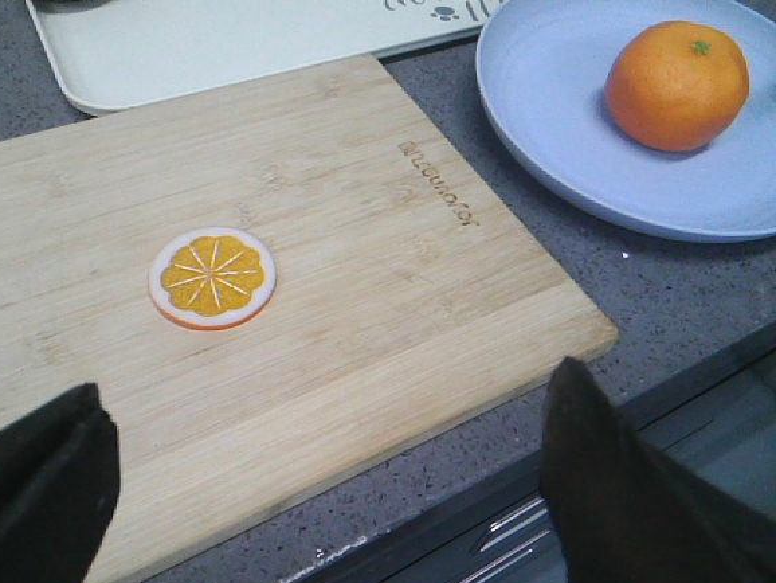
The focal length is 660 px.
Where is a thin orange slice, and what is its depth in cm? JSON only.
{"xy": [214, 274], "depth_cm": 30.3}
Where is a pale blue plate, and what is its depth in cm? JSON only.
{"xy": [548, 53], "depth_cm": 45.0}
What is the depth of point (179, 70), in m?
0.416
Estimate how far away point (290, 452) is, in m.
0.260
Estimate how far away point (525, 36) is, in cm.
44.5
